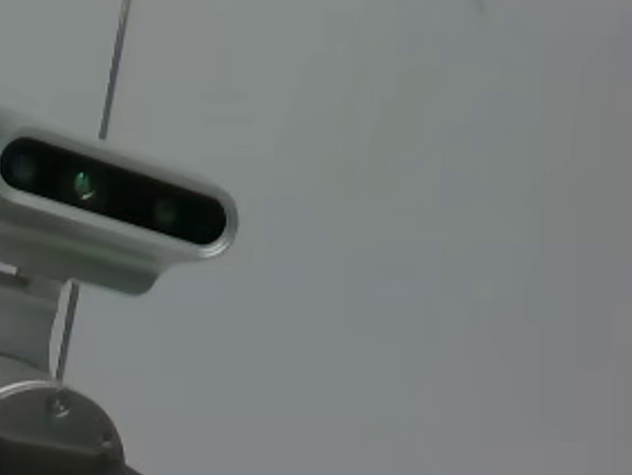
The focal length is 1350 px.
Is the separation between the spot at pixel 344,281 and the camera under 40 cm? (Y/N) N
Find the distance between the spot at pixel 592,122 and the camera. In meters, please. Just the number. 0.957
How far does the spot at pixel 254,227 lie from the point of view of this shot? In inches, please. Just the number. 34.7
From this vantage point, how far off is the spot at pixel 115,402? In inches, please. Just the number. 33.8
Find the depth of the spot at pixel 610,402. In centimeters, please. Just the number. 96.4
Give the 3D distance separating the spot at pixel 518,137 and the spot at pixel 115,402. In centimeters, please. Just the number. 32.7
